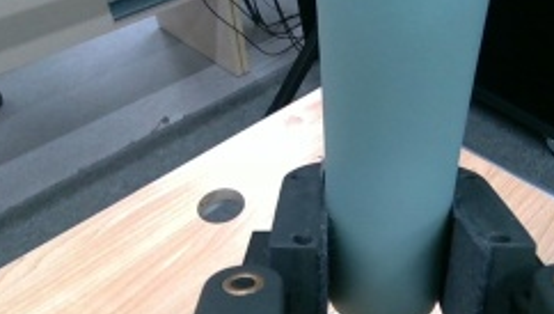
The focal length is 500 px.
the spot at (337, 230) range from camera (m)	0.09
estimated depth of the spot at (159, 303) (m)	0.44
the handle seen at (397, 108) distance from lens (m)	0.07
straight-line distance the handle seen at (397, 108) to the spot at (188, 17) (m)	1.86
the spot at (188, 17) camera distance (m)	1.84
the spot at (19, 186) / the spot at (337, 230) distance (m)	1.55
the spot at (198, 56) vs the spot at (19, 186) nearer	spot at (19, 186)
